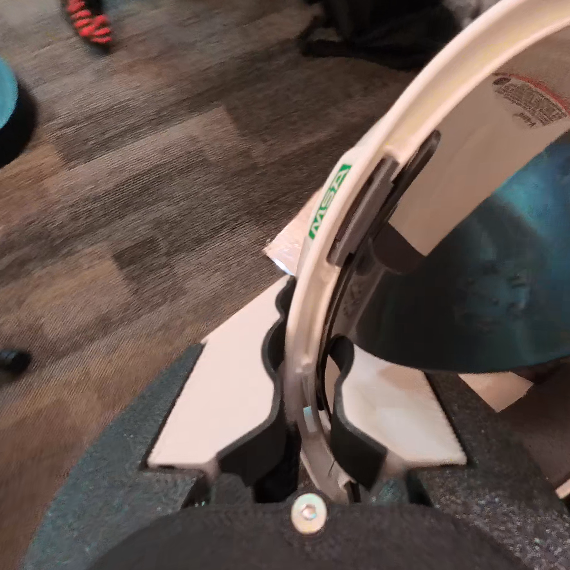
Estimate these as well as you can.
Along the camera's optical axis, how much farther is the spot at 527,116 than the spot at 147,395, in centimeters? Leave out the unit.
3.6
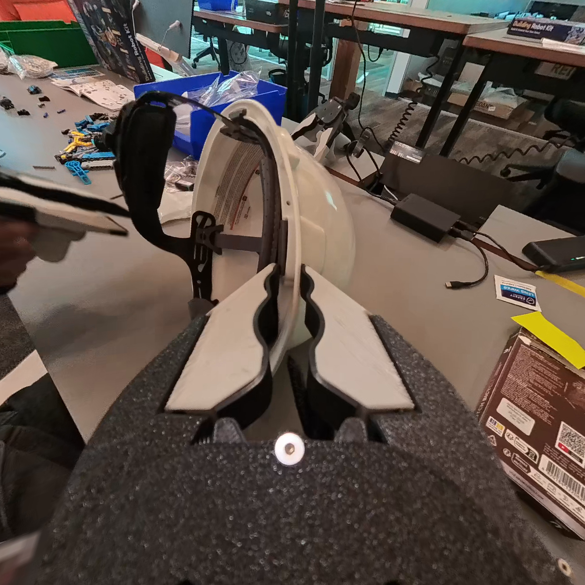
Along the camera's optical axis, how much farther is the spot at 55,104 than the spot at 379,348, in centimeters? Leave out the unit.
63.5
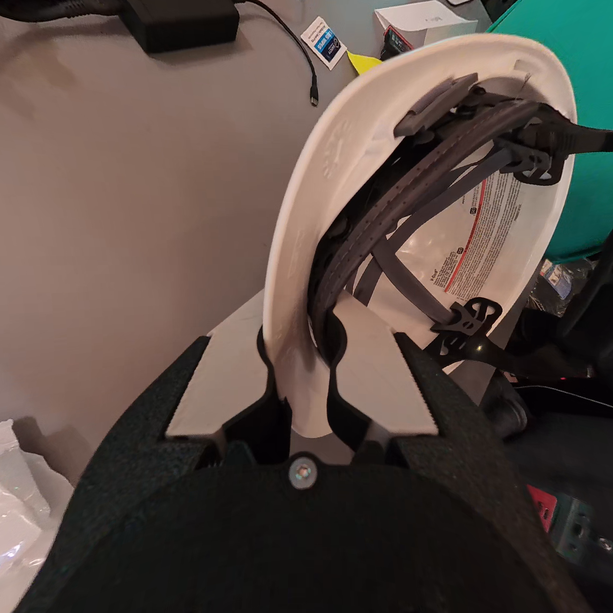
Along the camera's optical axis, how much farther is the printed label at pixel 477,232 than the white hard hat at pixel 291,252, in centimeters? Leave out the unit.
12.8
